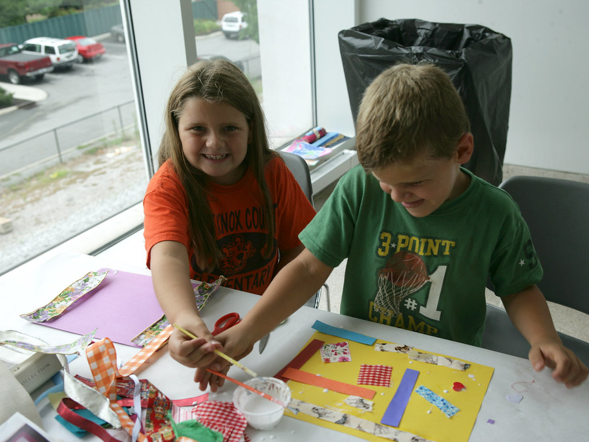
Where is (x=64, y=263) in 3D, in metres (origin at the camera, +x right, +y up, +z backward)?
(-0.55, -0.10, -1.31)

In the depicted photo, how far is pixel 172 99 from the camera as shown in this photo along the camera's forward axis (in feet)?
4.08

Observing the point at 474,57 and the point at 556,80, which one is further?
the point at 556,80

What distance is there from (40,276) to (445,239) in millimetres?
907

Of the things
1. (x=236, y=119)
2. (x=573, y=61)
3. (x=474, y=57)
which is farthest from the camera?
(x=573, y=61)

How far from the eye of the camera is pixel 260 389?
2.86 feet

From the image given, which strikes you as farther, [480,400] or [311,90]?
[311,90]

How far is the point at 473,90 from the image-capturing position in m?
2.09

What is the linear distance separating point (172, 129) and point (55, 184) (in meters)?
1.03

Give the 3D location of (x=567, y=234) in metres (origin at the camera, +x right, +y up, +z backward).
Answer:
(0.67, -0.03, -1.30)

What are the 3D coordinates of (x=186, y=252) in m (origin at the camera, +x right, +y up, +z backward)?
(-0.24, -0.07, -1.18)

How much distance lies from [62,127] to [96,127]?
157 millimetres

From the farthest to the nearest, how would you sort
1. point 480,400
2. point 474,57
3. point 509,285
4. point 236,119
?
point 474,57 > point 236,119 > point 509,285 > point 480,400

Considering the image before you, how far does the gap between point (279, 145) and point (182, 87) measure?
2.04 m

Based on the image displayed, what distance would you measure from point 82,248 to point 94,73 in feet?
2.27

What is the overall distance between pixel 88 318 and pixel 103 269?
195 millimetres

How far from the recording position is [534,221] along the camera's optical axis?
4.41 ft

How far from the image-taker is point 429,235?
1.07 m

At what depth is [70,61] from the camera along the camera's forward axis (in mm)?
2012

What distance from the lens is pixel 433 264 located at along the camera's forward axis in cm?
107

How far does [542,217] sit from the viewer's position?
4.38 ft

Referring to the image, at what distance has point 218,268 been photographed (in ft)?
4.39

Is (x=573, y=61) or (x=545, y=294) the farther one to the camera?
(x=573, y=61)
